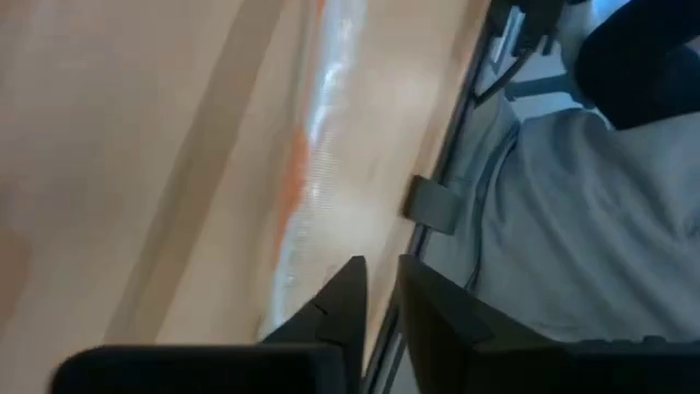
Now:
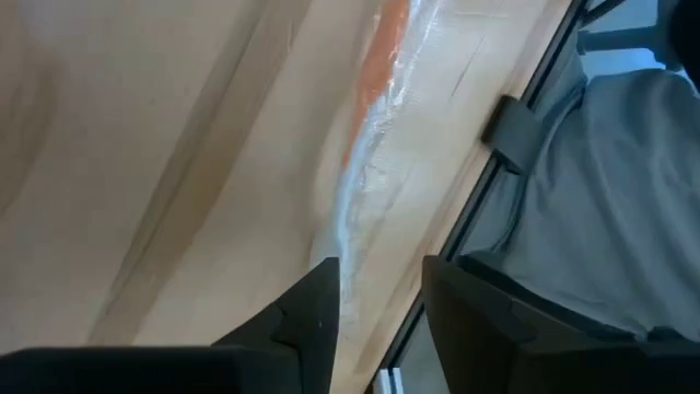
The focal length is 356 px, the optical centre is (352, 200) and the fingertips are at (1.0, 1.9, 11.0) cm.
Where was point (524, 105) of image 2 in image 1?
[435, 182]
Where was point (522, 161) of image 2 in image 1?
[444, 225]
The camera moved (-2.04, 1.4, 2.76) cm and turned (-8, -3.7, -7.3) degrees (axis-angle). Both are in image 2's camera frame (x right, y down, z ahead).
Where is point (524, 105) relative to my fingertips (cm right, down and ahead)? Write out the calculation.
Same point in image 1: (435, 182)
Lens distortion: small
Without the rotation = (435, 182) rotated by (8, 3.7, 7.3) degrees = (466, 143)
Disparity in x = 466 - 524 = -58 px
Pixels from centre = 466 - 352 = 114 px
Depth = (focal length * move right - pixels from centre * move ahead) / disparity = (356 * (-2.04) - 114 * 2.76) / (-58) = (-726.24 - 314.64) / (-58) = -1040.88 / (-58) = 17.9 cm
Right of the camera ≈ 8.8 cm
Down from the camera ≈ -4.8 cm
From the fingertips = (right, down, depth) - fingertips = (8.8, -4.8, 17.9) - (1.0, 1.9, 11.0) = (7.8, -6.7, 6.9) cm
Is that point where the fingertips would close? no
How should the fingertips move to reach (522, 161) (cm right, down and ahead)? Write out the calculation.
Same point in image 1: (444, 225)
Lens distortion: small
Without the rotation = (444, 225) rotated by (8, 3.7, 7.3) degrees = (468, 189)
Disparity in x = 468 - 522 = -54 px
Pixels from centre = 468 - 352 = 116 px
Depth = (focal length * move right - pixels from centre * move ahead) / disparity = (356 * (-2.04) - 116 * 2.76) / (-54) = (-726.24 - 320.16) / (-54) = -1046.4 / (-54) = 19.4 cm
Right of the camera = (x - centre x) * depth / focal length = (522 - 352) * 19.4 / 356 = 9.3 cm
Down from the camera = (y - centre y) * depth / focal length = (161 - 200) * 19.4 / 356 = -2.1 cm
From the fingertips = (right, down, depth) - fingertips = (9.3, -2.1, 19.4) - (1.0, 1.9, 11.0) = (8.3, -4.0, 8.4) cm
Is that point where the fingertips would close? no
